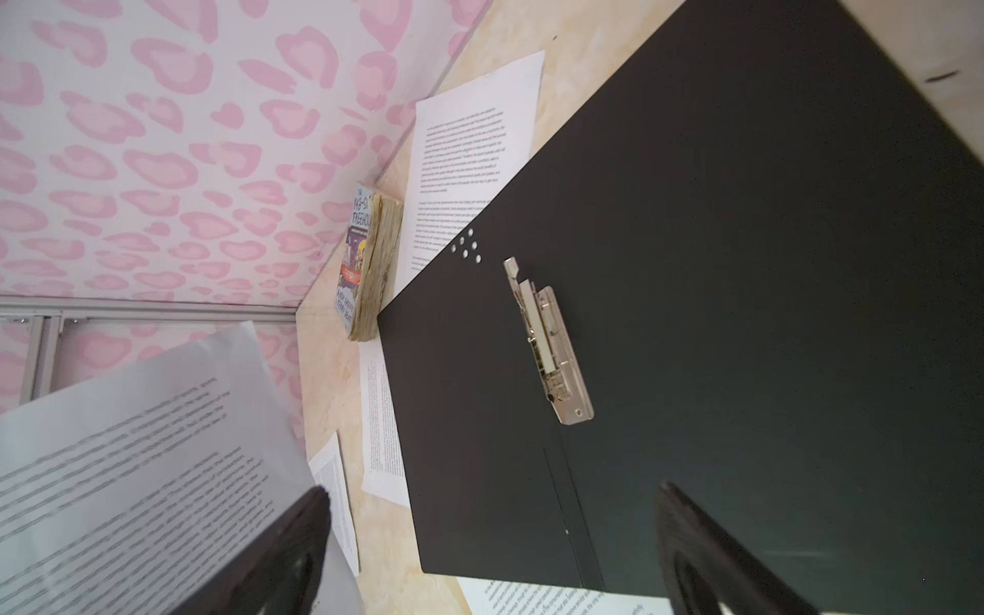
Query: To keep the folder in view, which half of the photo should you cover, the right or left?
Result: Left.
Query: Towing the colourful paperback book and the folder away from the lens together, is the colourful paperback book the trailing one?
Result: No.
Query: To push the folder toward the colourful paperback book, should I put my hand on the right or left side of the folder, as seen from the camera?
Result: Right.
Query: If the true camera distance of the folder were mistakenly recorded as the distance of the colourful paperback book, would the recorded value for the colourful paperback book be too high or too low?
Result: Too low.
